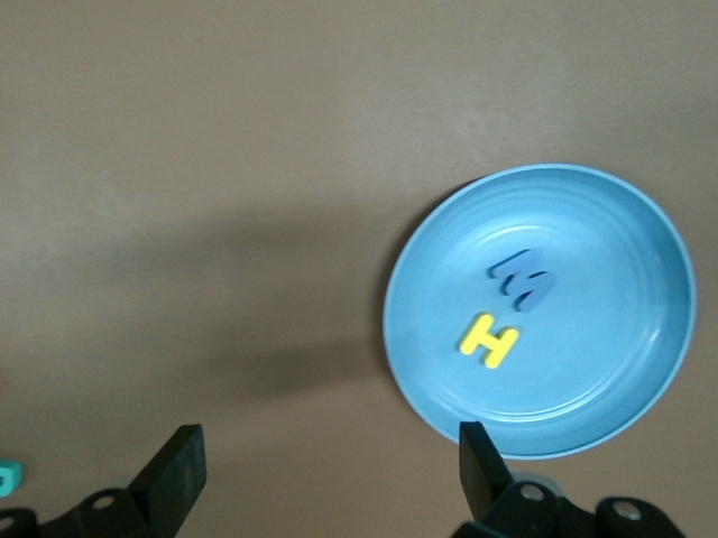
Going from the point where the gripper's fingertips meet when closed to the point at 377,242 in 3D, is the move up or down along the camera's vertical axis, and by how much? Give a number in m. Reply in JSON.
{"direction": "up", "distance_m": 0.079}

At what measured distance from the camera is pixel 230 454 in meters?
0.32

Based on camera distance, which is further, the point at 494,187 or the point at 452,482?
the point at 452,482

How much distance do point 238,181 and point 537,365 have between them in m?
0.24

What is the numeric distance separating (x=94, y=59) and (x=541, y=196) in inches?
11.68

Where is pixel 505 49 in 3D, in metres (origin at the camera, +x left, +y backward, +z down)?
(-0.090, -0.268, -0.138)

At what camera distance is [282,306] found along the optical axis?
301 millimetres

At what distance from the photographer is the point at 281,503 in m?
0.33

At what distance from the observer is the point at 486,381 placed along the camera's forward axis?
0.30 metres

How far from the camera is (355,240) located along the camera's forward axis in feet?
0.96

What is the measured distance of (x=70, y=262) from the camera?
296mm

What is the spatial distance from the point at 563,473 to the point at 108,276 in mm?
360

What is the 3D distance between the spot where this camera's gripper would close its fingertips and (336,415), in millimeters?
159

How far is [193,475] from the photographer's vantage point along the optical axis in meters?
0.14

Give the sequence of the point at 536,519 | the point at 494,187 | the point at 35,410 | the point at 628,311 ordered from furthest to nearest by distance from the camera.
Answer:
the point at 35,410 > the point at 628,311 > the point at 494,187 > the point at 536,519

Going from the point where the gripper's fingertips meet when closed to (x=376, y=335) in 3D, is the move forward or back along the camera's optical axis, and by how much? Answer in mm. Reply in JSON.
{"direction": "forward", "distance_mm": 140}

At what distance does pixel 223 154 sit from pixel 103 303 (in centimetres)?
13.5

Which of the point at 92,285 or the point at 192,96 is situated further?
the point at 92,285

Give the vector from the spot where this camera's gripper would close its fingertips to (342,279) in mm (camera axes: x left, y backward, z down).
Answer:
(2, -133, -54)

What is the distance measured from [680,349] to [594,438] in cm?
8.1

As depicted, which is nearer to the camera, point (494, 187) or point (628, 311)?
point (494, 187)

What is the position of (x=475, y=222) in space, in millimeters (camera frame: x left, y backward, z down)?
(-74, -282, -31)

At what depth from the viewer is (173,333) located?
0.30 m

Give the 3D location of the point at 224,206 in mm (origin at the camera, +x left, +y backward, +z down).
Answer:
(90, -288, -43)

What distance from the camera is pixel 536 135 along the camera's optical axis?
0.28 m

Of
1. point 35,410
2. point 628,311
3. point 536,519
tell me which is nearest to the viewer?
point 536,519

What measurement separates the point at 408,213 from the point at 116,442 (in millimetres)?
273
